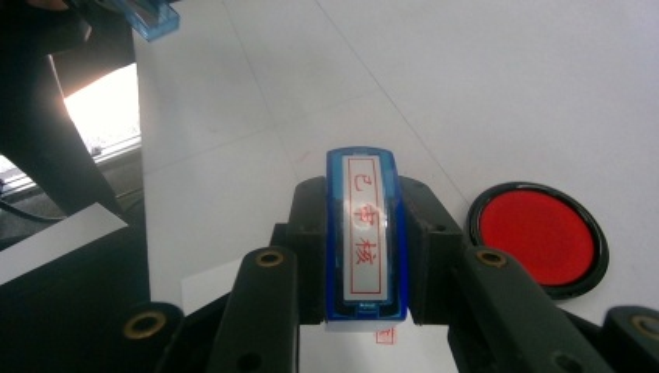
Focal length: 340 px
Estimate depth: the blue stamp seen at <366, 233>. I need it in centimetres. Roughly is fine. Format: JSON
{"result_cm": 9}
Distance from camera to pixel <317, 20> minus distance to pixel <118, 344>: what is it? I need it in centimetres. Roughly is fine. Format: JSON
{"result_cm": 29}
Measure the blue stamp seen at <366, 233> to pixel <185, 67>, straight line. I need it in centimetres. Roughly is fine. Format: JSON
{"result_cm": 31}
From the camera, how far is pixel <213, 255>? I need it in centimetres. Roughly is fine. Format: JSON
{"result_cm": 21}
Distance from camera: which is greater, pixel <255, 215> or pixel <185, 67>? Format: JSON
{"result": "pixel <185, 67>"}
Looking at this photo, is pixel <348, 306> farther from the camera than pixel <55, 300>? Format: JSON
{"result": false}
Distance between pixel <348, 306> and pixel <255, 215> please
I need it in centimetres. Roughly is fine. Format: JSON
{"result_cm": 15}
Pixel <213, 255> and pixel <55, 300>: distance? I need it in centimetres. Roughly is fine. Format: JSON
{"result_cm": 11}
